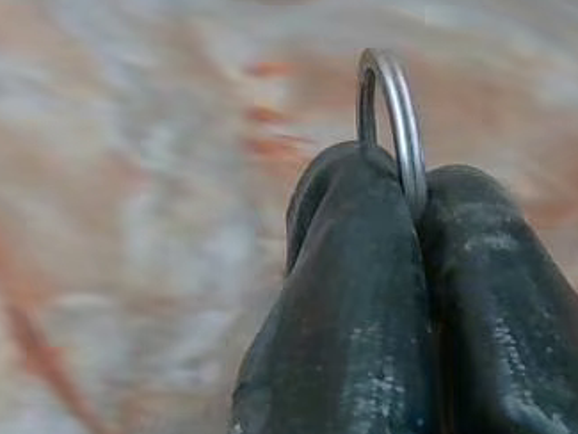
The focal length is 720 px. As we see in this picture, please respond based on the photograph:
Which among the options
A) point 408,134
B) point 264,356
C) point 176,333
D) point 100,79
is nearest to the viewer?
point 264,356

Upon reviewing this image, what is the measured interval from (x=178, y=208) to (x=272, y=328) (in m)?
0.313

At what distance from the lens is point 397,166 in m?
0.088

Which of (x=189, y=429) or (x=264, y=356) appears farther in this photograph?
(x=189, y=429)

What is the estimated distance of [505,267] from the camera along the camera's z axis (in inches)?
2.63

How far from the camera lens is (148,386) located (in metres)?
0.446

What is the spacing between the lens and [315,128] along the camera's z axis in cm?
35.5

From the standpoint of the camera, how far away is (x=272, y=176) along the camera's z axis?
36.7 cm

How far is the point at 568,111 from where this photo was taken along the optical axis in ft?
1.218

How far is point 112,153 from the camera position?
1.140 ft

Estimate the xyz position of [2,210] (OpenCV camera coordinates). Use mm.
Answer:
(-139, -4, 359)

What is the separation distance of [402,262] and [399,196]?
0.015 metres

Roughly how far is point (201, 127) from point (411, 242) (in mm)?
284

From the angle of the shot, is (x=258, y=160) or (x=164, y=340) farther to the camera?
(x=164, y=340)

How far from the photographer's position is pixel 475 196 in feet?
0.261

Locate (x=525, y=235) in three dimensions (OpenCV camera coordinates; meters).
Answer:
(0.025, 0.002, 0.074)

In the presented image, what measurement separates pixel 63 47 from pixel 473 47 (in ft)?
0.620

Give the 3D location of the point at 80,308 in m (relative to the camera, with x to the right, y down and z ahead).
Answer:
(-0.114, 0.049, 0.403)

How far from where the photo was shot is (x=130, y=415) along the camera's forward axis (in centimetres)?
46.0

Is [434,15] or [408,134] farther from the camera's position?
[434,15]

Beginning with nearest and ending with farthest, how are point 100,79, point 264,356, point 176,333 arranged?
point 264,356, point 100,79, point 176,333

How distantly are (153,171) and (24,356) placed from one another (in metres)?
0.144
